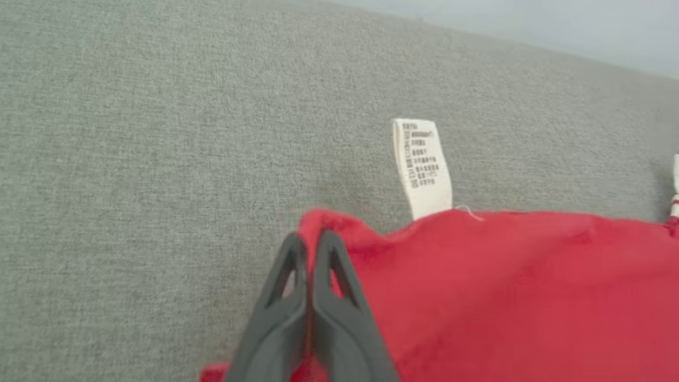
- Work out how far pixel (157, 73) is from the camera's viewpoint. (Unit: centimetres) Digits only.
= 18.5
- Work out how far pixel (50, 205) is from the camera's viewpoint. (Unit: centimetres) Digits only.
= 13.7
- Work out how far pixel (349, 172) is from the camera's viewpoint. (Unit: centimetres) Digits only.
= 18.9
